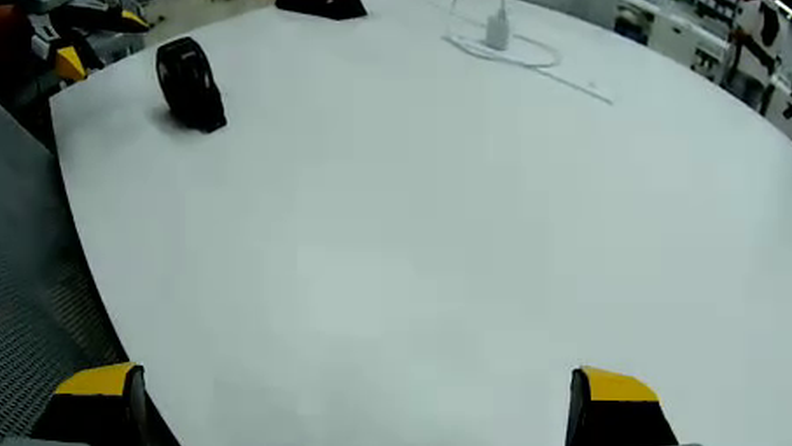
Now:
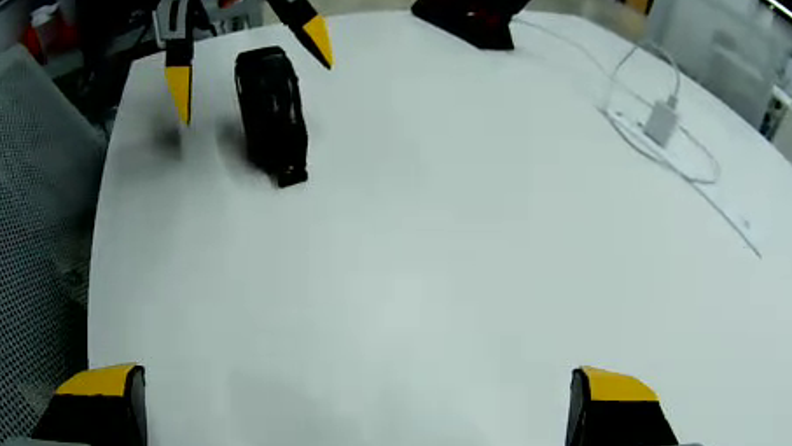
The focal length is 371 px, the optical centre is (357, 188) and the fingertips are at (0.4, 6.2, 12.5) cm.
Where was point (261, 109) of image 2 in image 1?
[185, 80]
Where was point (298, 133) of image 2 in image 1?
[213, 94]
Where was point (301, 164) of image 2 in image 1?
[220, 115]
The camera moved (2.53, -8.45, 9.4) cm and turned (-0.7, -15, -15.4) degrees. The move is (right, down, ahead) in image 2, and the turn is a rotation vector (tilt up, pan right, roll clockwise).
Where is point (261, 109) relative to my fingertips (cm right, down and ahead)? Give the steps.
Same point in image 1: (185, 80)
Lens distortion: too large to triangulate
Estimated depth ≈ 26.9 cm
Right of the camera ≈ -7.2 cm
Down from the camera ≈ -6.0 cm
From the fingertips = (right, down, depth) - fingertips = (-7.2, -6.0, 26.9) - (0.4, 6.2, 12.5) = (-7.6, -12.2, 14.4) cm
If I closed now, would that point be between the fingertips? no
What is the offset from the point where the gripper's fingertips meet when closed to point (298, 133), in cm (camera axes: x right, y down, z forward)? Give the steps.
Same point in image 1: (213, 94)
Lens distortion: too large to triangulate
Estimated depth ≈ 28.2 cm
Right of the camera = (x - centre x) · depth / focal length = (298 - 357) · 28.2 / 371 = -4.5 cm
Down from the camera = (y - centre y) · depth / focal length = (133 - 188) · 28.2 / 371 = -4.2 cm
From the fingertips = (right, down, depth) - fingertips = (-4.5, -4.2, 28.2) - (0.4, 6.2, 12.5) = (-4.9, -10.4, 15.7) cm
If I closed now, would that point be between the fingertips? no
